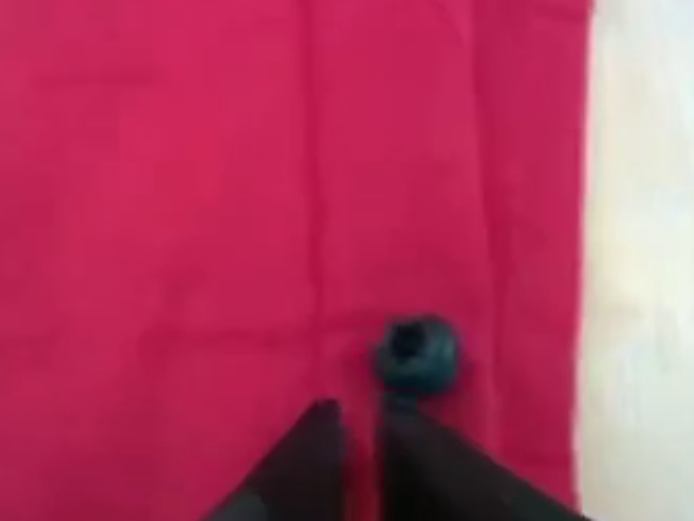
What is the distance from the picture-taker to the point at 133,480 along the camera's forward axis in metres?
0.109

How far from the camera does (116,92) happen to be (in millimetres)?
143

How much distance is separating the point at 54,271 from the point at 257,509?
0.079m

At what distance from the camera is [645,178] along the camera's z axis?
0.491ft

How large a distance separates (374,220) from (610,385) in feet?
0.180

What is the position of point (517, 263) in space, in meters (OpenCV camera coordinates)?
(0.032, 0.001, 0.131)

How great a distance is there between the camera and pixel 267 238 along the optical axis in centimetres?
13.0

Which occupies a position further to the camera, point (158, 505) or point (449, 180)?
point (449, 180)

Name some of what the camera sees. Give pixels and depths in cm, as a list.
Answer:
- tiny dark berry (416, 352): 11.5 cm

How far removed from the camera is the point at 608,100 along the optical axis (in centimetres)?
15.8

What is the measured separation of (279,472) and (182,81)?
0.099 metres

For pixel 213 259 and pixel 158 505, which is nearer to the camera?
pixel 158 505

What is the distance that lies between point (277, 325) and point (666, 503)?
0.077 metres

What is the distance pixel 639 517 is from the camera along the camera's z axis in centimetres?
12.0

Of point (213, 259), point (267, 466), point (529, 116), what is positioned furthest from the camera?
point (529, 116)

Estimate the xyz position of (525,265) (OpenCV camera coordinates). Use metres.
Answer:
(0.034, 0.001, 0.131)

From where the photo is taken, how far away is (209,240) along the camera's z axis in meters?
0.129

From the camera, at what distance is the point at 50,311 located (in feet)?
0.396
